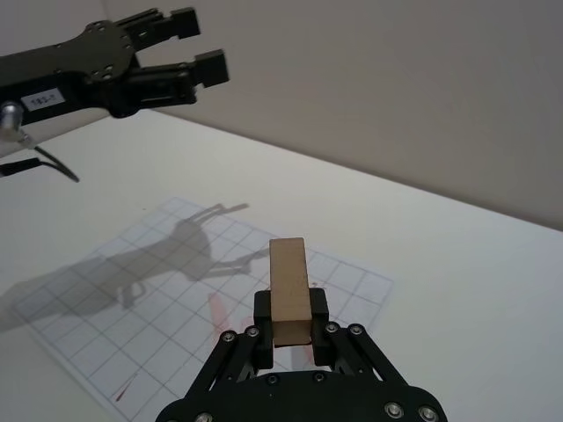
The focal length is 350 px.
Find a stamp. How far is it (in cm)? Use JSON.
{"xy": [288, 283], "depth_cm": 16.6}
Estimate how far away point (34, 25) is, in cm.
50.0
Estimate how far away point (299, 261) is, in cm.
17.3
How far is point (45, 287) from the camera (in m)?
0.338
